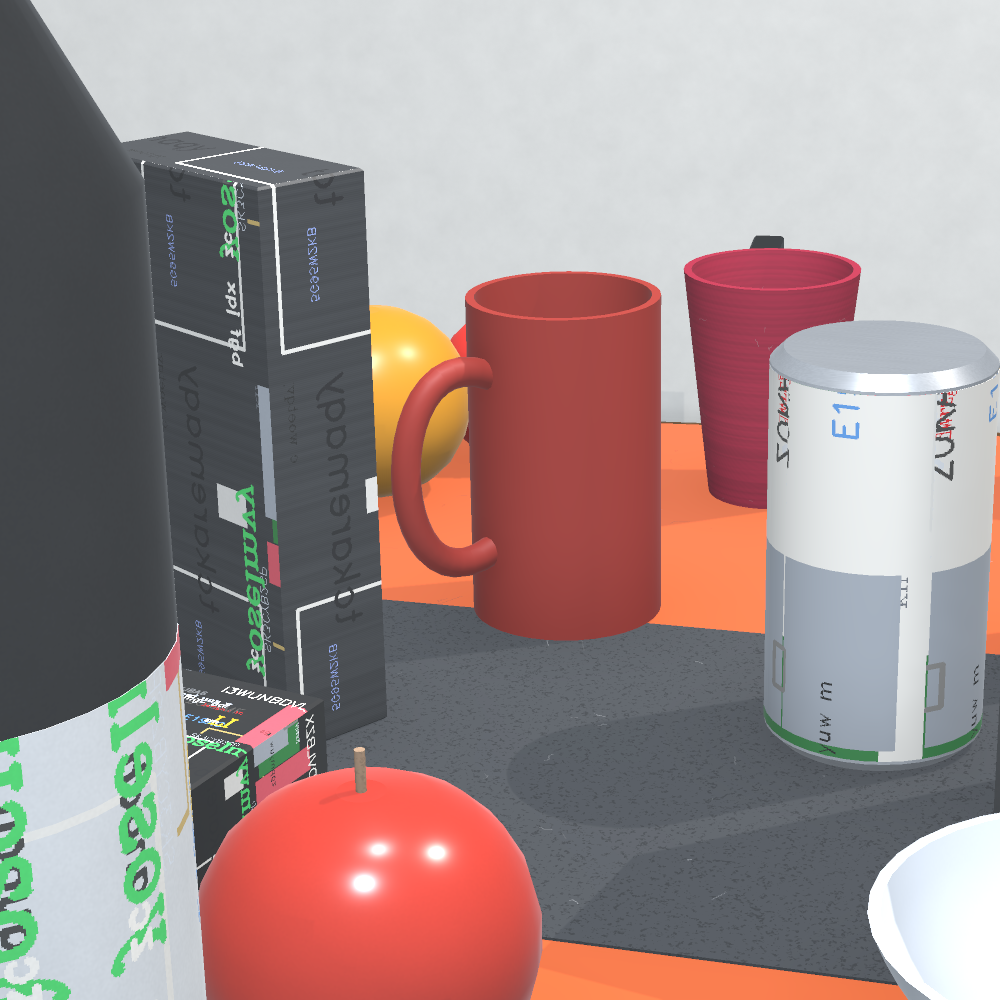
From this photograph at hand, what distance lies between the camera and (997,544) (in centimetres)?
85.9

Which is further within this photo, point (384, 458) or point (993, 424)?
point (384, 458)

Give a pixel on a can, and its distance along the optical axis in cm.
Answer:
(878, 541), 65.4 cm

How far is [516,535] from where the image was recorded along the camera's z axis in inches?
30.44

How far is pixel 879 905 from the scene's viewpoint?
0.541 metres

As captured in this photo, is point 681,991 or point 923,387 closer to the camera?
point 681,991

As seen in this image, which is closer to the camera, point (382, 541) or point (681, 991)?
point (681, 991)

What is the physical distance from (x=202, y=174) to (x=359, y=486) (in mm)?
104

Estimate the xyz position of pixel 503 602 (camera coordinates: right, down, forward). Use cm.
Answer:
(0.1, 3.5, 78.5)

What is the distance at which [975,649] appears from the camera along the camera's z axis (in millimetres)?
679

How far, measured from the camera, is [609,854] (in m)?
0.638

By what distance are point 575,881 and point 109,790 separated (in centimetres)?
27.2

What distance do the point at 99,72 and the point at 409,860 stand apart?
3.758 meters

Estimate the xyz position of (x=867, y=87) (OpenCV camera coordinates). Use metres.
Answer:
(0.615, -0.690, 3.863)

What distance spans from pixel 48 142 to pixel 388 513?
22.31 inches

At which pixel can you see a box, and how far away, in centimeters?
(268, 417), 66.6 centimeters

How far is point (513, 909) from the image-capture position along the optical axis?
0.509 metres

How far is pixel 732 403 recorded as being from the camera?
2.912 ft

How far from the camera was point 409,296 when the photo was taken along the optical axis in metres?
4.131
